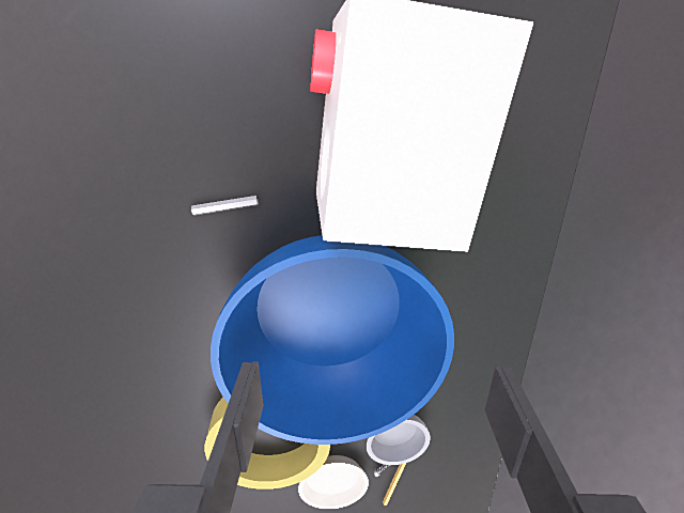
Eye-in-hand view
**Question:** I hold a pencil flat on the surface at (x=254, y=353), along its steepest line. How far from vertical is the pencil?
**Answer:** approximately 26°

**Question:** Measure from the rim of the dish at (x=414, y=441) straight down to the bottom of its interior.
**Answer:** approximately 13 mm

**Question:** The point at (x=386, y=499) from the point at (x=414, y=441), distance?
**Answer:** approximately 81 mm

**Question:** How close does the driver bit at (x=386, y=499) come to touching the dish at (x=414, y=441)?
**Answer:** approximately 5 mm

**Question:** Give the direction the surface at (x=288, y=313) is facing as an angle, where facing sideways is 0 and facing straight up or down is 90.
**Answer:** approximately 90°

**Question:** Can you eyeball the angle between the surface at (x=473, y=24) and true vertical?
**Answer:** approximately 90°

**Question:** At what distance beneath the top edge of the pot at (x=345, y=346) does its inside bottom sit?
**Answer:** approximately 51 mm

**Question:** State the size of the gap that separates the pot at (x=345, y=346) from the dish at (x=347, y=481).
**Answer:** approximately 87 mm

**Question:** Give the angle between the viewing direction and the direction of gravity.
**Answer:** approximately 26°

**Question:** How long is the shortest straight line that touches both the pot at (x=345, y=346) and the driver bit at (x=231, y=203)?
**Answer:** approximately 30 mm

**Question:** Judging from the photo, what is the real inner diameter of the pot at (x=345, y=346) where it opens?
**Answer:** approximately 131 mm

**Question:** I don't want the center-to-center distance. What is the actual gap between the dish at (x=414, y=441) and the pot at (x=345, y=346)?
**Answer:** approximately 49 mm

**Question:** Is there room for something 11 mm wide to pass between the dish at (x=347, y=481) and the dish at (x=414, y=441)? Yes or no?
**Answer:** yes

